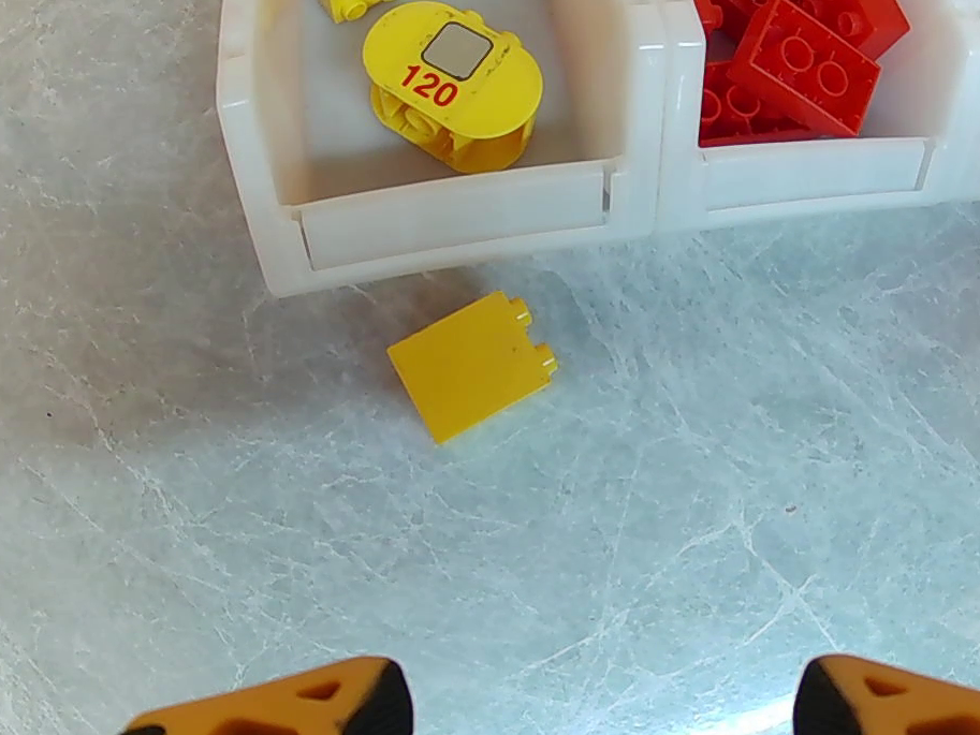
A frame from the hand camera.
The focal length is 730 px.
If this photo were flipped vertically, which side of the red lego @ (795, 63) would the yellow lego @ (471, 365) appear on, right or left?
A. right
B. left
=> B
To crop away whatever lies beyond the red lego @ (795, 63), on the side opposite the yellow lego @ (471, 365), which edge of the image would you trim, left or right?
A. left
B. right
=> B
